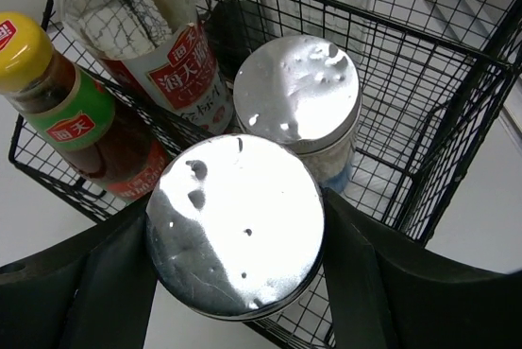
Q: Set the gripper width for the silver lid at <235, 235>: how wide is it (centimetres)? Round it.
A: Close to 6 centimetres.
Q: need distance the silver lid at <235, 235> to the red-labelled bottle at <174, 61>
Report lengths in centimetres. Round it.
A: 11 centimetres
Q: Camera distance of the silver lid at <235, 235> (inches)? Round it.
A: Its depth is about 4 inches.
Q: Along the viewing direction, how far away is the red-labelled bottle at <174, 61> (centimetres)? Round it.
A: Approximately 19 centimetres.
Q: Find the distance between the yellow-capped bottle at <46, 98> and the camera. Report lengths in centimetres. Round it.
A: It's 16 centimetres away.
